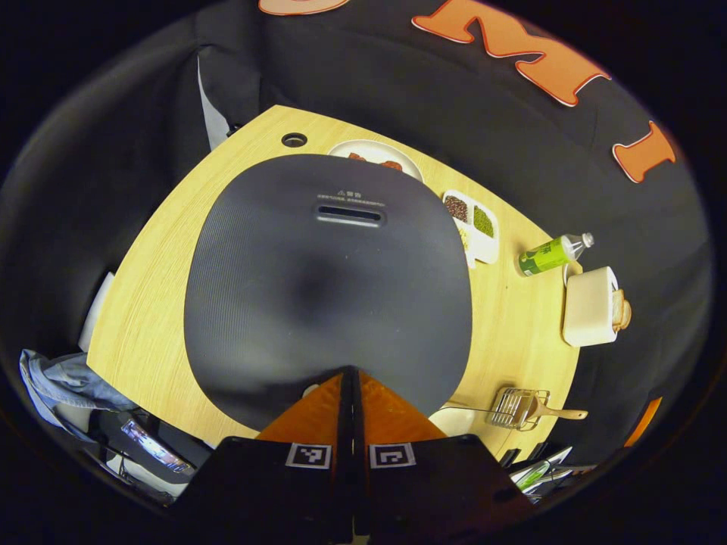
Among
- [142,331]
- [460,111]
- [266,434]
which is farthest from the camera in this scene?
[460,111]

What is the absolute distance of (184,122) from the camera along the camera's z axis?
1.817 feet

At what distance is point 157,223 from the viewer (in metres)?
0.301

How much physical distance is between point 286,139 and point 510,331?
0.670 m

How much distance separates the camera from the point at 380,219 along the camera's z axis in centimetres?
17.9

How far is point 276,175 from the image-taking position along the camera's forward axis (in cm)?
16.6

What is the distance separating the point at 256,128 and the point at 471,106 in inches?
18.82

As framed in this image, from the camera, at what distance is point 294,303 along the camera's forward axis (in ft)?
0.472

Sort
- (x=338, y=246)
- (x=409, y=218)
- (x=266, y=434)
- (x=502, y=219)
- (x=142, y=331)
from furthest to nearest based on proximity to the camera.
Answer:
(x=502, y=219) → (x=142, y=331) → (x=409, y=218) → (x=338, y=246) → (x=266, y=434)

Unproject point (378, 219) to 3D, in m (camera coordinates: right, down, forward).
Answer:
(0.012, -0.045, 0.179)

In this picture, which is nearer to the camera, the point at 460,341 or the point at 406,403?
the point at 406,403

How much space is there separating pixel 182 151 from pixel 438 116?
3.174 ft

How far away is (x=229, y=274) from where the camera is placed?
0.444 ft

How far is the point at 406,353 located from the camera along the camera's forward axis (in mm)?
157

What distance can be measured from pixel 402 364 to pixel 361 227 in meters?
0.113

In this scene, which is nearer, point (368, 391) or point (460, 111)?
point (368, 391)

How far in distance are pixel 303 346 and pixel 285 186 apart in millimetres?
130

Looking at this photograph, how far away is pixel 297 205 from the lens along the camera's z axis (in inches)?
6.41

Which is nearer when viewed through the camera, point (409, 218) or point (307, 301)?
point (307, 301)

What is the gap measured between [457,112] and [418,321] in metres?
0.505

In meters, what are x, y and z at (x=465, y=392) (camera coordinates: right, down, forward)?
(0.189, 0.243, 0.361)

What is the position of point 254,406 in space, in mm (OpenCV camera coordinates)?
(-67, 96, 119)

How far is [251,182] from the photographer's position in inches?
6.22
